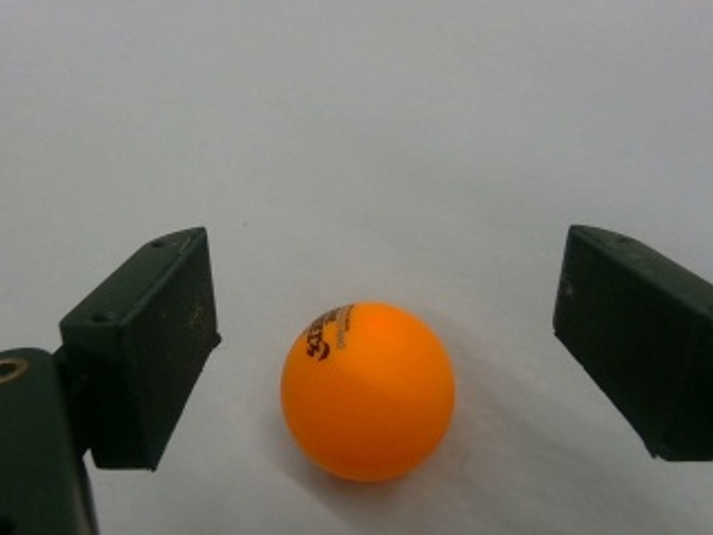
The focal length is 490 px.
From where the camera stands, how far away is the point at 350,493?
0.121m

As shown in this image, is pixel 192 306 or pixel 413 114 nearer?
pixel 192 306

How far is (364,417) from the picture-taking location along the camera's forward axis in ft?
0.330

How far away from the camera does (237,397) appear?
0.136 meters

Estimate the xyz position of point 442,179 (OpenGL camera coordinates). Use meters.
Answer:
(0.031, 0.031, -0.173)

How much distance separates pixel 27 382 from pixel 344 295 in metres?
0.096

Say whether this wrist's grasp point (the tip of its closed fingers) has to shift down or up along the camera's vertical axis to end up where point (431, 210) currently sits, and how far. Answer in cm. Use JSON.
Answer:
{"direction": "up", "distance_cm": 2.8}

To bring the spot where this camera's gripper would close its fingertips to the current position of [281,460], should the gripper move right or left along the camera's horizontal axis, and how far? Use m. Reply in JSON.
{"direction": "left", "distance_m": 0.027}

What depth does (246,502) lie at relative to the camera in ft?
0.398

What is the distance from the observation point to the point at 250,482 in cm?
12.4

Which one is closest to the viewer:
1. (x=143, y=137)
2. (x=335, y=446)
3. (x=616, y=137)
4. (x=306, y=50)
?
(x=335, y=446)

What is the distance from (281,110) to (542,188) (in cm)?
10.8

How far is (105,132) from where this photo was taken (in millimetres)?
203

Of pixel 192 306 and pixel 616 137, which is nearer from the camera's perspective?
pixel 192 306

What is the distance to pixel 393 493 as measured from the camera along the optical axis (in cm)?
12.0

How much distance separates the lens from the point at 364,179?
0.176m

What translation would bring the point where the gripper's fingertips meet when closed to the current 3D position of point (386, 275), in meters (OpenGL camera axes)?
(0.002, 0.006, -0.041)

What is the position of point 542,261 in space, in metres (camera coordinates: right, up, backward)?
(0.058, 0.002, -0.152)

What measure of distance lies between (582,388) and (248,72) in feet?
0.602

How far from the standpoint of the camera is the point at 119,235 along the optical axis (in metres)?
0.171

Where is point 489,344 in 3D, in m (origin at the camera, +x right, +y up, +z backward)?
(0.038, -0.022, -0.139)

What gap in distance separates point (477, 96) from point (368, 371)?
0.137 meters

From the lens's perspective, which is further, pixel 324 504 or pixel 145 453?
pixel 324 504

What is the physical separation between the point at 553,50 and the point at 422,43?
0.056m

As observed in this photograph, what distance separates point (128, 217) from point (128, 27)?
131mm

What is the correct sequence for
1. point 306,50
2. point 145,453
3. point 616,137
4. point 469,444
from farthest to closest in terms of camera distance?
point 306,50, point 616,137, point 469,444, point 145,453

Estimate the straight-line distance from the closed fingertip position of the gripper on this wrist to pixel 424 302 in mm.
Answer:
38
